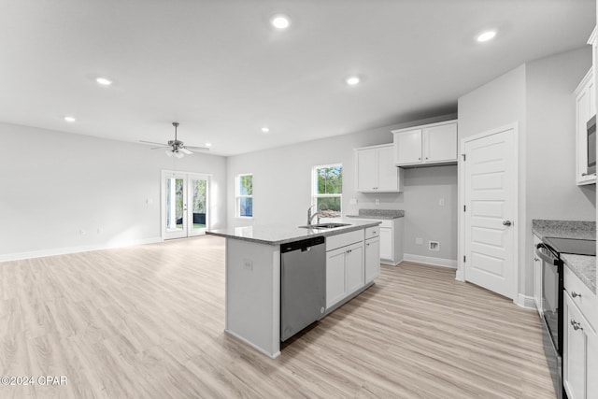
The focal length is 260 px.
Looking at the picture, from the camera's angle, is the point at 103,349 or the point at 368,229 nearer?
the point at 103,349

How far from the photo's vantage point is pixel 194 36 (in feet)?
7.62

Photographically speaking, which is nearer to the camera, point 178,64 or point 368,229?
point 178,64

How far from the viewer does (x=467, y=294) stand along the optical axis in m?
3.23

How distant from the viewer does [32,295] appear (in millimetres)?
3219

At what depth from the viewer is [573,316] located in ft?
4.42

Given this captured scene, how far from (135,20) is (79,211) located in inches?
217

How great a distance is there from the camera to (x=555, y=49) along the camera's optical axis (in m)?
2.59

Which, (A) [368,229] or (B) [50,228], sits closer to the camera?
(A) [368,229]

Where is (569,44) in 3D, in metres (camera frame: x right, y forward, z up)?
(2.65, 2.50, 1.52)

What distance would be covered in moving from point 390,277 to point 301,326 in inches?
86.8

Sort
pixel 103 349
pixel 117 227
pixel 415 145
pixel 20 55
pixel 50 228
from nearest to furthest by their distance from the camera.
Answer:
1. pixel 103 349
2. pixel 20 55
3. pixel 415 145
4. pixel 50 228
5. pixel 117 227

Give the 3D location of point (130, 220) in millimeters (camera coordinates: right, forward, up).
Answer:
(-4396, 6664, -536)

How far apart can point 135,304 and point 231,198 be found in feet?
19.5

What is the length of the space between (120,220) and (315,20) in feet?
22.0

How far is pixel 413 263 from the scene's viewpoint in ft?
15.9

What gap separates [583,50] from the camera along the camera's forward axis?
2.58m

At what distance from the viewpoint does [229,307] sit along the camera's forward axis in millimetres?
2344

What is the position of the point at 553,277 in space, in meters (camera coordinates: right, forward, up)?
(1.66, 1.66, -0.51)

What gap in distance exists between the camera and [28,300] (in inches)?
121

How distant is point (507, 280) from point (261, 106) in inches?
162

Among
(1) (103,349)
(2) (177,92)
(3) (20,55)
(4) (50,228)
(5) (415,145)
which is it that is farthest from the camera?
(4) (50,228)

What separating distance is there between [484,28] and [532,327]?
9.05ft
